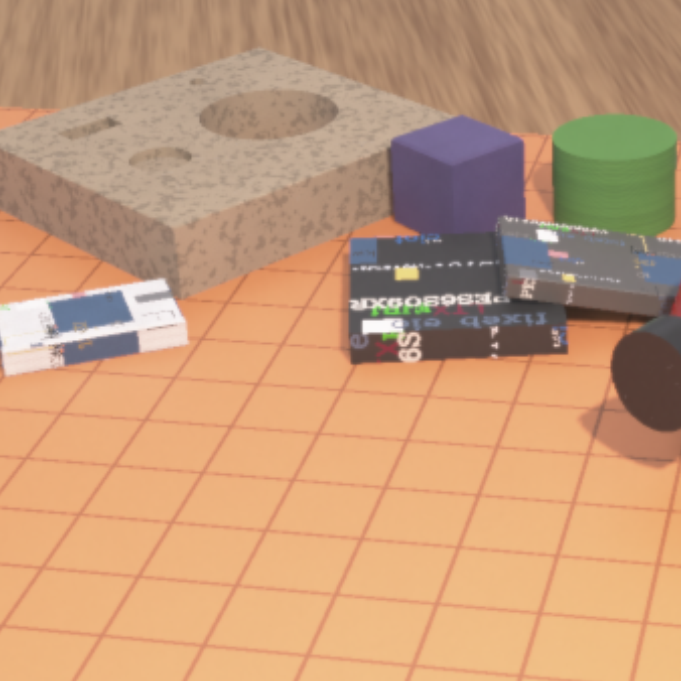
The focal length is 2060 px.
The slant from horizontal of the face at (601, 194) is 90°.
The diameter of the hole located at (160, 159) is 0.9 inches.
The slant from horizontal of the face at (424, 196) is 90°.
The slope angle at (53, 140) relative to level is 2°.
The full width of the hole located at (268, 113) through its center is 2.1 inches.
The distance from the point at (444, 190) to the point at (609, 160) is 2.3 inches.
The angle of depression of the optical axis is 27°.
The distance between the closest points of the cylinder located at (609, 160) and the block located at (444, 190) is 0.4 inches.
